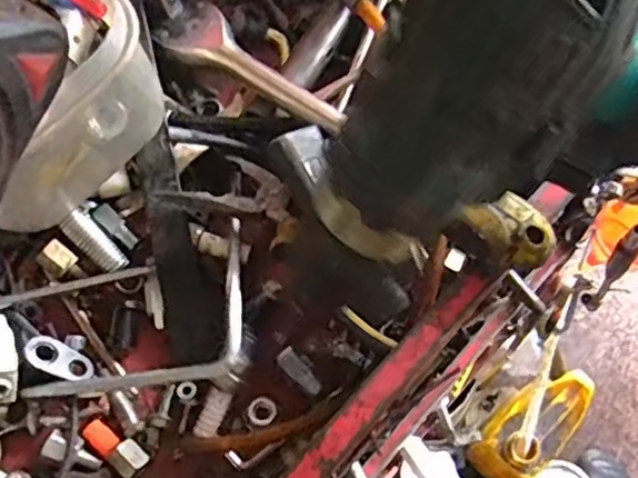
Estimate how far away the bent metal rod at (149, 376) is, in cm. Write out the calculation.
Edge pixels: (22, 398), (240, 221)
True size ≈ 13.2 cm
Size in the image = sqrt((240 - 22)^2 + (398 - 221)^2) = 281 px
Focal length ≈ 690 px
Distance = focal length * true size / size in the image = 690 * 13.2 / 281 = 32.4 cm
